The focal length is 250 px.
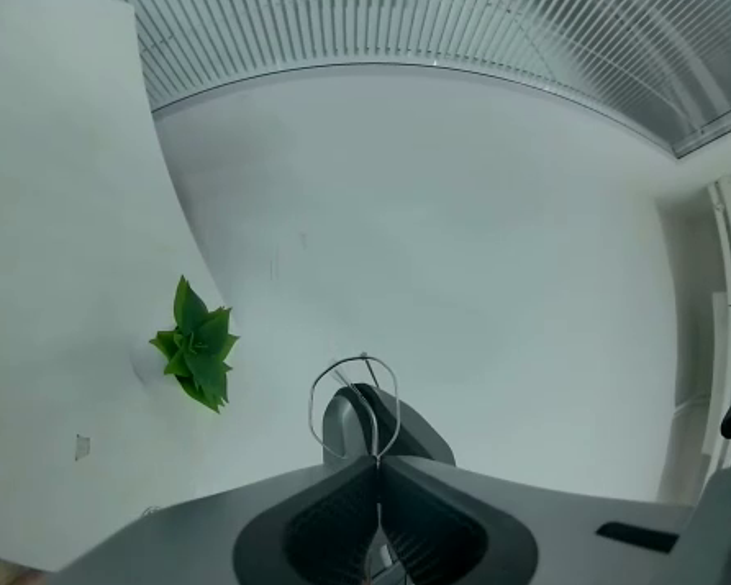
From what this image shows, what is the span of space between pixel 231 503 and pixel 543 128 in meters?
0.890

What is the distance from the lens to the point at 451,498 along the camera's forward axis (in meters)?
0.057

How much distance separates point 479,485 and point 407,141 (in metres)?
0.678

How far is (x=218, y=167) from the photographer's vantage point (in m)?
0.588

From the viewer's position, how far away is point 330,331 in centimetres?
65.5

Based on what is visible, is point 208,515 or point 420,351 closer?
point 208,515

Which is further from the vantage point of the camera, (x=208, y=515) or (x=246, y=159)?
(x=246, y=159)

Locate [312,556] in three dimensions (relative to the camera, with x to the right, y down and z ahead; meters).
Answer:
(-0.020, 0.084, 0.053)

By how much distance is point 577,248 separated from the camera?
62.8cm

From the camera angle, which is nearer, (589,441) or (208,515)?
(208,515)

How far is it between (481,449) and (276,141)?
3.387ft

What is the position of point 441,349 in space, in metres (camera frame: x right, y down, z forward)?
(0.210, 0.156, 0.646)

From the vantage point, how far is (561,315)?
642 millimetres

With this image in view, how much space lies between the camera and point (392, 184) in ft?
2.024

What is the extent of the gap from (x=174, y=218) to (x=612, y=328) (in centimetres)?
131.7

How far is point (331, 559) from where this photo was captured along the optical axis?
6.0 centimetres

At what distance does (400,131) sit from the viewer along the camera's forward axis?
0.564 metres

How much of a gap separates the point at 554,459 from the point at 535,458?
10.7 centimetres

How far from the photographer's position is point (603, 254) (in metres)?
0.628

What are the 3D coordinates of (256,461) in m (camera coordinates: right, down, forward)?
(-0.276, 0.399, 0.494)

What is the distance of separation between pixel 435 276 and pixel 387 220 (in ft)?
0.630
